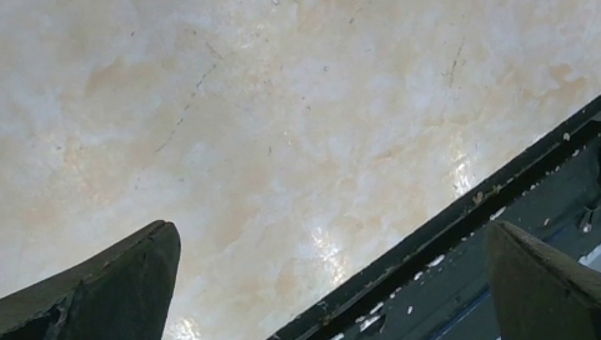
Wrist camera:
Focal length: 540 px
Input: Determine whether pixel (281,39) is located at a distance greater than 700 millimetres from the camera. Answer in JSON.
Output: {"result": false}
Input: Camera distance of pixel (490,183)? [millimeters] Answer in JSON.
Output: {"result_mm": 391}
Input: How do pixel (271,145) and pixel (193,1) compare, which is closer to the camera? Answer in JSON.
Output: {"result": "pixel (193,1)"}
